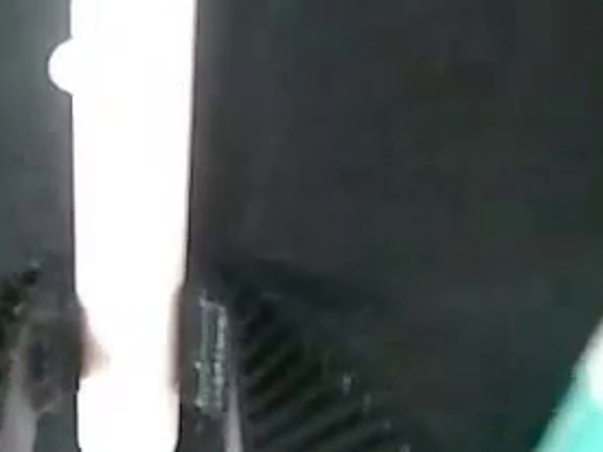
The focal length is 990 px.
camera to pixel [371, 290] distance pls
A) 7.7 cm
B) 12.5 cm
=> B)
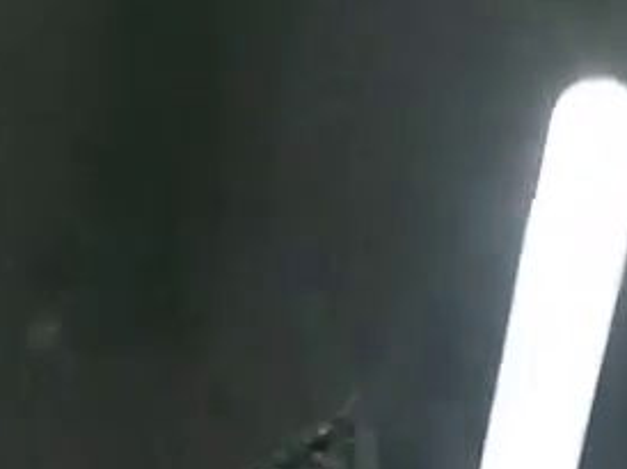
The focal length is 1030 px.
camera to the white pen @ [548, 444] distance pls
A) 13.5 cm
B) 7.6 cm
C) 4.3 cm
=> A)
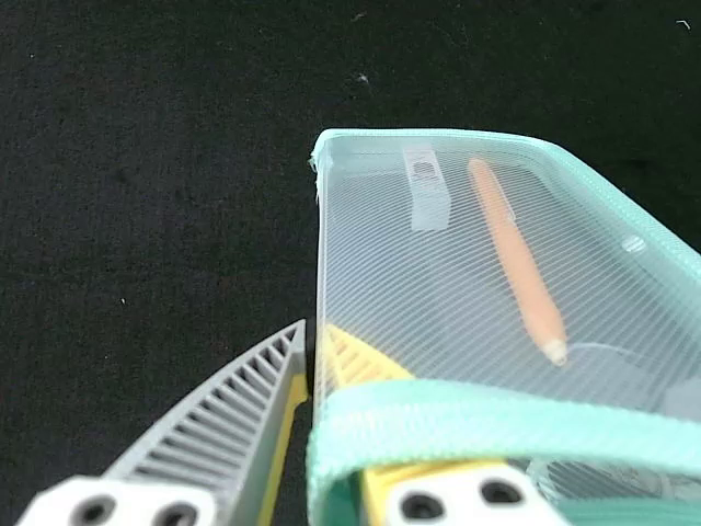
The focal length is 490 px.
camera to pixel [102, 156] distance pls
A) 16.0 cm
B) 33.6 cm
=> B)
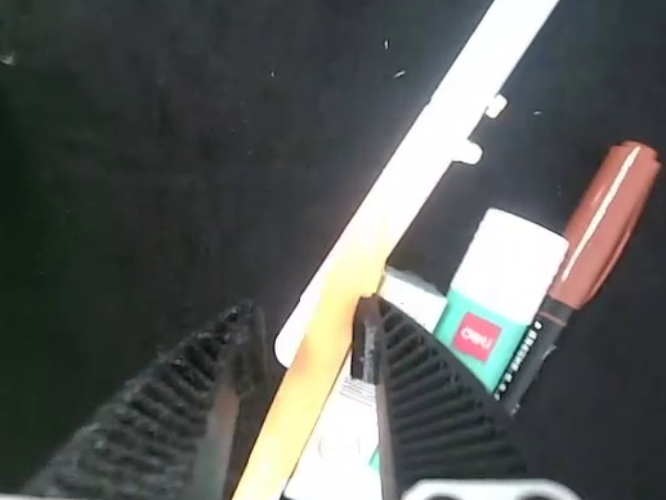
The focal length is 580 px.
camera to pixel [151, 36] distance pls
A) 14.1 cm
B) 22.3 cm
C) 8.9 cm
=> A)
